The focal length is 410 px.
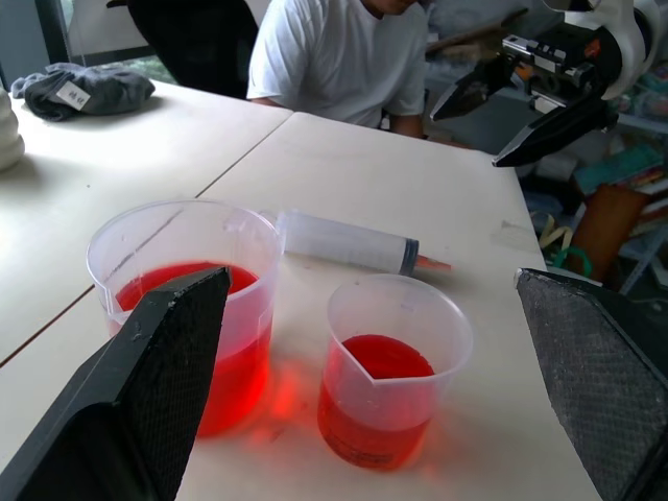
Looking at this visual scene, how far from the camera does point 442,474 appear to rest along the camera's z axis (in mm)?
238

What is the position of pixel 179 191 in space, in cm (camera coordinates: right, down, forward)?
(-17.1, -6.9, 45.1)

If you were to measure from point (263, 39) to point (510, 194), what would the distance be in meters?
0.666

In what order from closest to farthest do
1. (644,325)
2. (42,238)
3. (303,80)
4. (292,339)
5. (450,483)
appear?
(644,325)
(450,483)
(292,339)
(42,238)
(303,80)

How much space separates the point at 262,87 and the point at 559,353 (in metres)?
0.969

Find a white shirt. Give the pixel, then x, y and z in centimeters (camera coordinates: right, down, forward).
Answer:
(344, 51), at (2.5, -47.7, 95.9)

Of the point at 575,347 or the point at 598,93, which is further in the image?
the point at 598,93

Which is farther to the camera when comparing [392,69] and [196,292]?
[392,69]

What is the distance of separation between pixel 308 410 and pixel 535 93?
271 mm

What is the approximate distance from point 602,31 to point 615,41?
0.011 meters

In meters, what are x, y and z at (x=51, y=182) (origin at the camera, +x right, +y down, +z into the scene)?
(-0.297, -0.076, 0.426)

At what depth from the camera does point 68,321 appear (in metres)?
0.286

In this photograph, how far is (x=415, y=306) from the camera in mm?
246

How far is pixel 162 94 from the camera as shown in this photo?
693 mm

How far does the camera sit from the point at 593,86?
0.892 ft

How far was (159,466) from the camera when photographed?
6.5 centimetres

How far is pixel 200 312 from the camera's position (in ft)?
0.272

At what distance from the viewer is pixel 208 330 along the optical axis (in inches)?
3.40
